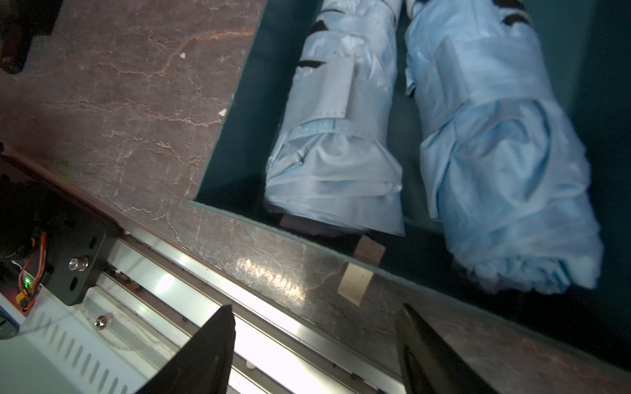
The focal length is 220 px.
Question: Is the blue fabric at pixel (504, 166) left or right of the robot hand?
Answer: Right

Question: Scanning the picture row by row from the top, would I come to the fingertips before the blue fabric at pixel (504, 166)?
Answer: No

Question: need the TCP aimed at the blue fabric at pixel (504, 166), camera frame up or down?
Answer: Up

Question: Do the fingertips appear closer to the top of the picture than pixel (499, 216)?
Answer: No

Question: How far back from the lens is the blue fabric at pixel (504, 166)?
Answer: About 8.7cm

